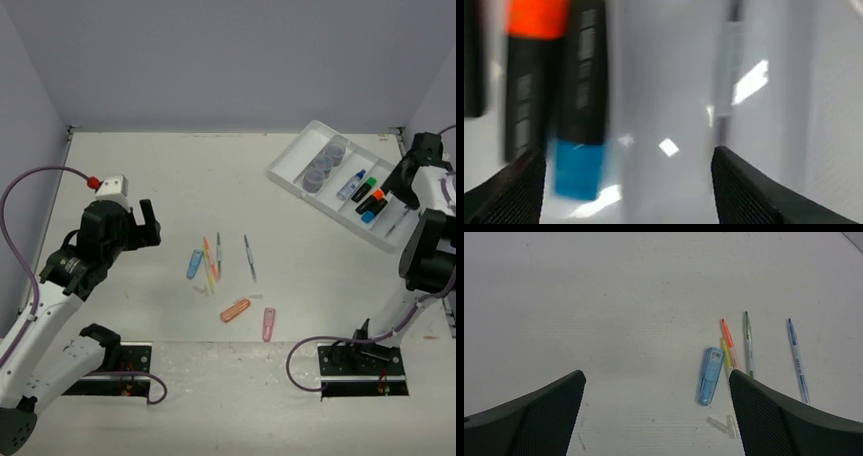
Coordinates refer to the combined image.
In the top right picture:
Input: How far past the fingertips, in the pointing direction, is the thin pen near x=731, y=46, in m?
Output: Approximately 0.083 meters
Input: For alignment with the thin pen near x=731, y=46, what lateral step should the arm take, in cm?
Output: 5.2 centimeters right
